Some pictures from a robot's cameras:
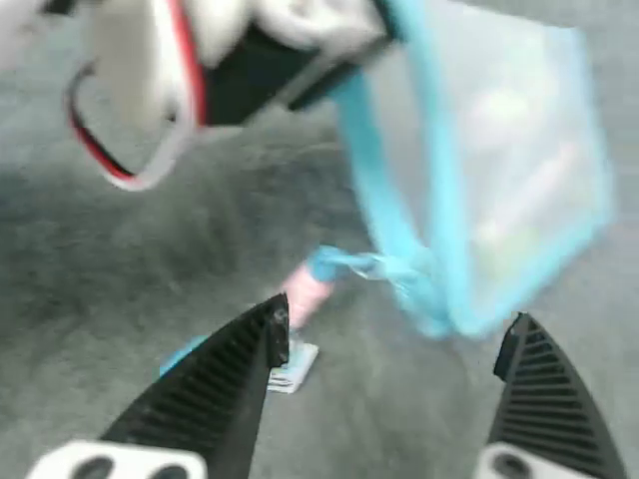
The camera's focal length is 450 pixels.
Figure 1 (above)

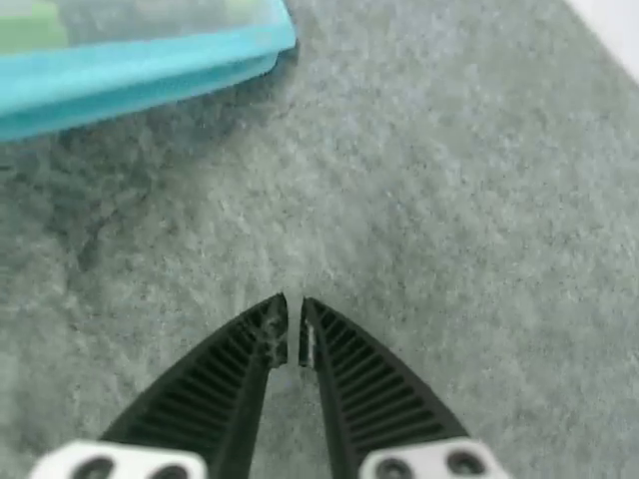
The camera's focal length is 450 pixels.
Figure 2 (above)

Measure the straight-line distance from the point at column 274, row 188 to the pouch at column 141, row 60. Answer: 72 mm
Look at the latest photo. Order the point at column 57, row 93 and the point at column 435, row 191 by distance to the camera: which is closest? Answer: the point at column 57, row 93
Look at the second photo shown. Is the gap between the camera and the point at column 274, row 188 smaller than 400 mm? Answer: yes
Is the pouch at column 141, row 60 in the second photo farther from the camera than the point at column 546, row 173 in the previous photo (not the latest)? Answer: no
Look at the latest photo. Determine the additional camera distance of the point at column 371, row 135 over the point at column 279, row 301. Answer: 78 mm
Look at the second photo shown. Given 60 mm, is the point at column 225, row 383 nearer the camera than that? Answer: no
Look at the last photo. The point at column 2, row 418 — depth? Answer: 131 mm
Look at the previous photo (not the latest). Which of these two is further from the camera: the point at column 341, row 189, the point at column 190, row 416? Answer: the point at column 341, row 189
